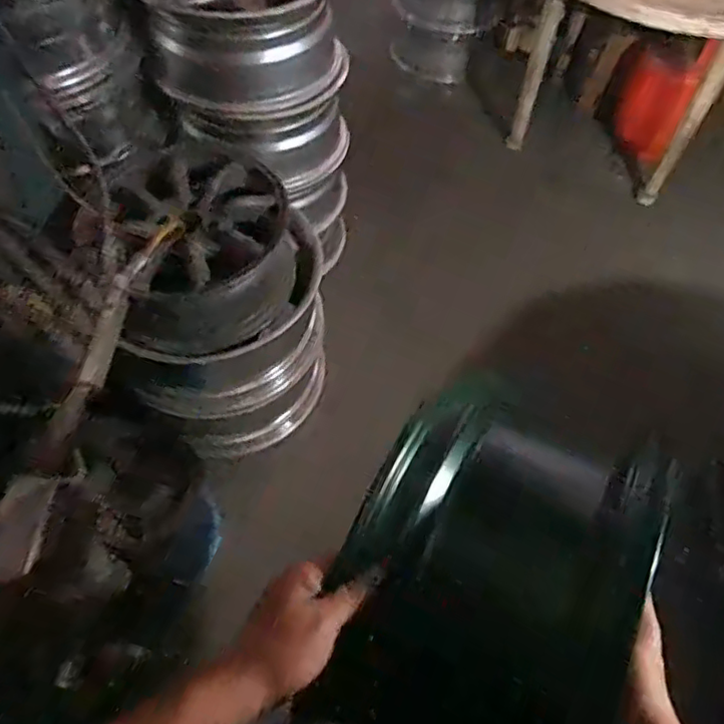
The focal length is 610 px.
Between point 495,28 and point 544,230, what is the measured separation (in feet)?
2.94

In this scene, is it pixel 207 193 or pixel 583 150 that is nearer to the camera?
pixel 207 193

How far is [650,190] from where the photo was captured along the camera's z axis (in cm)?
226.8

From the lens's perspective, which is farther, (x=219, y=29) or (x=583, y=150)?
(x=583, y=150)

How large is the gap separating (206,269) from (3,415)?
60.5 centimetres

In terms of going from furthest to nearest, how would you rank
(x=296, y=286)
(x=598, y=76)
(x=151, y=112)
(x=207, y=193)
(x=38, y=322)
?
(x=598, y=76) → (x=151, y=112) → (x=296, y=286) → (x=207, y=193) → (x=38, y=322)

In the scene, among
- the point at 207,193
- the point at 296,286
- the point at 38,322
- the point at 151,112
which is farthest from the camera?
the point at 151,112

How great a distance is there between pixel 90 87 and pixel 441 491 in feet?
4.14

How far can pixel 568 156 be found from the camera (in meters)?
2.54

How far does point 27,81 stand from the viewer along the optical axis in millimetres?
1153

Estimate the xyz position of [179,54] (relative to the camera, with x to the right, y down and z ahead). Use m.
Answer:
(-0.418, -0.710, 1.347)

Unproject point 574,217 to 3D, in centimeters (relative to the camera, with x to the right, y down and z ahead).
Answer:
(91.2, -62.8, 253.3)

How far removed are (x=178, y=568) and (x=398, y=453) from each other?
1005mm

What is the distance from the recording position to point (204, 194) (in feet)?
4.11

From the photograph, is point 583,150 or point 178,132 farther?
point 583,150

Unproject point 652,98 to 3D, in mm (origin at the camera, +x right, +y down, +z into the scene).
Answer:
(1126, -1021, 2213)

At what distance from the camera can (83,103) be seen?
1328 mm

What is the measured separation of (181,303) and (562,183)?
198.0cm

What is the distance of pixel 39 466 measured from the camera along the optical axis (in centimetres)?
67.9

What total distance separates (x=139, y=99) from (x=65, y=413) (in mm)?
1162

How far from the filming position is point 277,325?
1331 millimetres

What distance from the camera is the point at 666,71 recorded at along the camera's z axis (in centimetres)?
213.9

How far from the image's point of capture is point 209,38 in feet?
4.35
